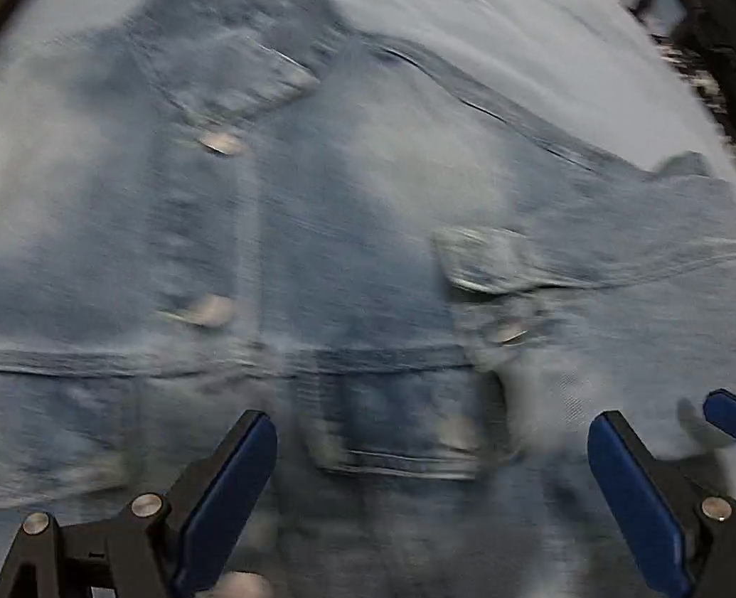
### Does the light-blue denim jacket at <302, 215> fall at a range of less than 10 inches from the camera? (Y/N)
Y.

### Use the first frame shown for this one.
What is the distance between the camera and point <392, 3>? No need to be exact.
12 inches.

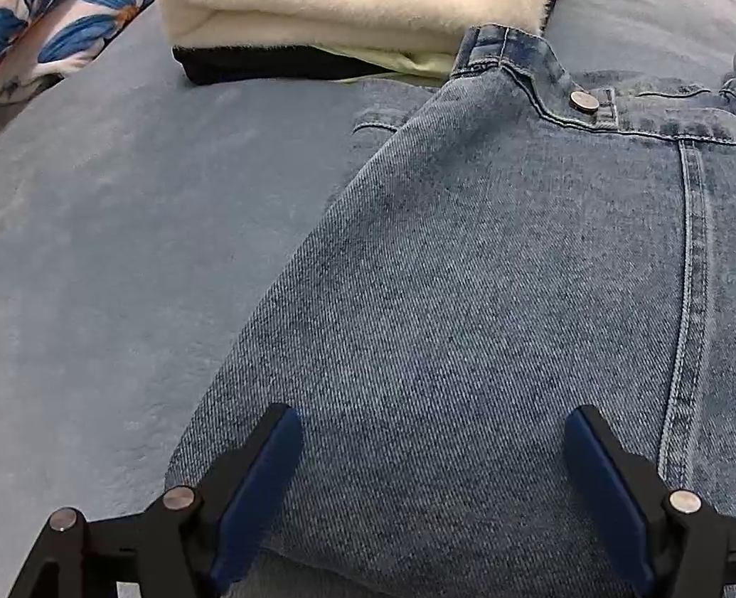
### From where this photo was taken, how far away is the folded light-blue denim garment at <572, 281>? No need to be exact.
5 inches.

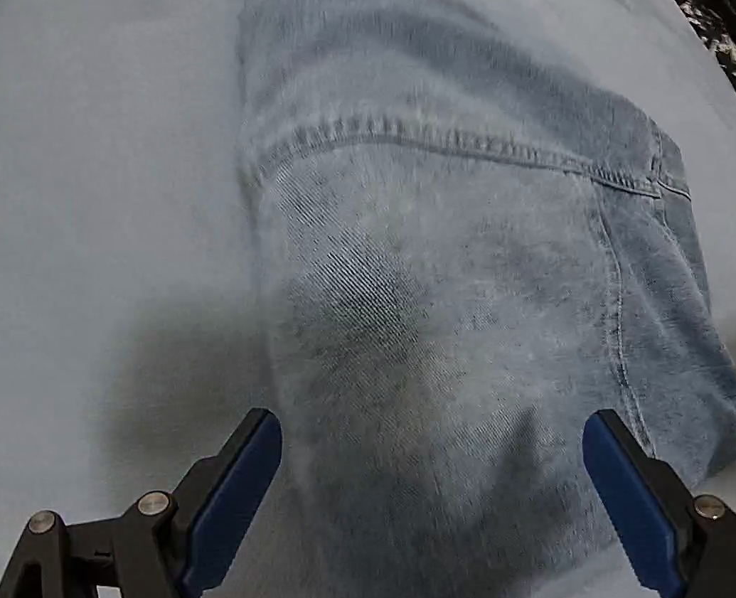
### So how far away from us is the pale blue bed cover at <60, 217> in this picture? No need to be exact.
7 inches.

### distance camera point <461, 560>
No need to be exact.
5 inches.

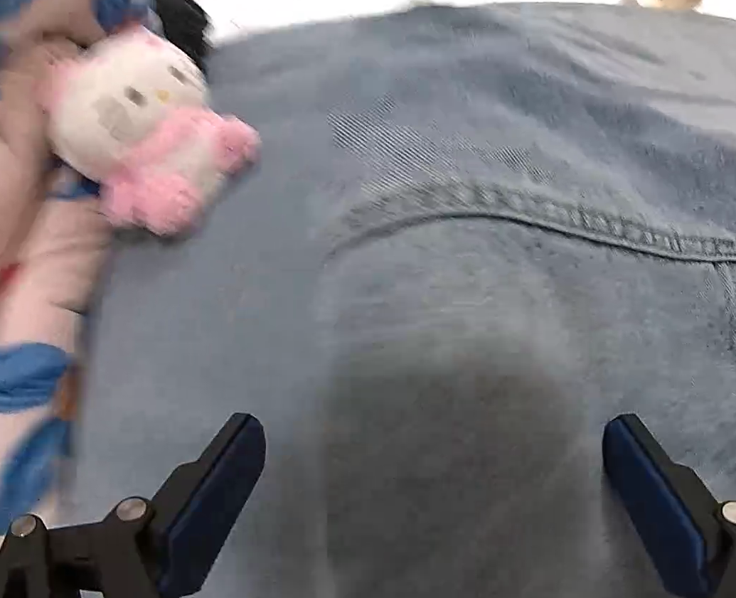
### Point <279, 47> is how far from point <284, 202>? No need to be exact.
17 inches.

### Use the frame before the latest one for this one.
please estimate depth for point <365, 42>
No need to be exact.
7 inches.

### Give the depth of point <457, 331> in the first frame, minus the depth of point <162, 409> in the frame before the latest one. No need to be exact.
1 inch.

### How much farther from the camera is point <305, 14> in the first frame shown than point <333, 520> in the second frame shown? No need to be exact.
6 inches.

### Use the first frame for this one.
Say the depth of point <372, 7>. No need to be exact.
12 inches.

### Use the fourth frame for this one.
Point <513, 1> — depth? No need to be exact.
26 inches.

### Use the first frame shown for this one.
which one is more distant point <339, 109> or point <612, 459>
Point <339, 109>.

